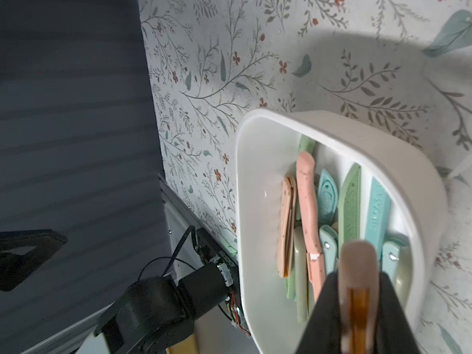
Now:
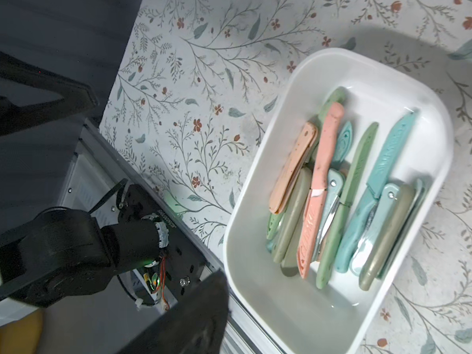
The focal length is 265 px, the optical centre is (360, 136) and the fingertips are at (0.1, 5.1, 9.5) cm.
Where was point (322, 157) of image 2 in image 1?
[306, 219]
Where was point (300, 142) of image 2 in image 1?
[283, 202]
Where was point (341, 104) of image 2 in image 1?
[310, 154]
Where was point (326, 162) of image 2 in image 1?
[312, 223]
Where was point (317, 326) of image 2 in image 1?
out of view
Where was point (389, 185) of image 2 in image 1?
[387, 243]
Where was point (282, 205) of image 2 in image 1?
[287, 269]
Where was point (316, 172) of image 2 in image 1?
[305, 236]
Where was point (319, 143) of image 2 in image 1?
[299, 203]
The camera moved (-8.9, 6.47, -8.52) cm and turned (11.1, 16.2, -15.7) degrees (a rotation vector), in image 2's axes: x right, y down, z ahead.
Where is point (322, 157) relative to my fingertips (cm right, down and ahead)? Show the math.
Match in image 1: (306, 219)
Lens distortion: small
Without the rotation = (306, 219) rotated by (-11.1, -16.2, 15.7) degrees = (178, 261)
Parallax in x = 178 - 322 = -144 px
Pixels from centre = 178 - 360 = -182 px
Depth = (focal length * move right - pixels from centre * move ahead) / parallax = (265 * (-8.9) - (-182) * (-8.52)) / (-144) = (-2358.5 - 1550.64) / (-144) = -3909.14 / (-144) = 27.1 cm
Right of the camera ~ -3.9 cm
Down from the camera ~ 2.0 cm
From the fingertips = (right, down, depth) - fingertips = (-3.9, 2.0, 27.1) - (0.1, 5.1, 9.5) = (-4.0, -3.1, 17.6) cm
Would closing now pinch that exact spot? no
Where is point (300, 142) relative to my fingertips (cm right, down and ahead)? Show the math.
Match in image 1: (283, 202)
Lens distortion: small
Without the rotation = (283, 202) rotated by (-11.1, -16.2, 15.7) degrees = (156, 234)
Parallax in x = 156 - 300 = -144 px
Pixels from centre = 156 - 360 = -204 px
Depth = (focal length * move right - pixels from centre * move ahead) / parallax = (265 * (-8.9) - (-204) * (-8.52)) / (-144) = (-2358.5 - 1738.08) / (-144) = -4096.58 / (-144) = 28.4 cm
Right of the camera = (x - centre x) * depth / focal length = (300 - 360) * 28.4 / 265 = -6.4 cm
Down from the camera = (y - centre y) * depth / focal length = (142 - 136) * 28.4 / 265 = 0.6 cm
From the fingertips = (right, down, depth) - fingertips = (-6.4, 0.6, 28.4) - (0.1, 5.1, 9.5) = (-6.5, -4.5, 18.9) cm
Would closing now pinch that exact spot? no
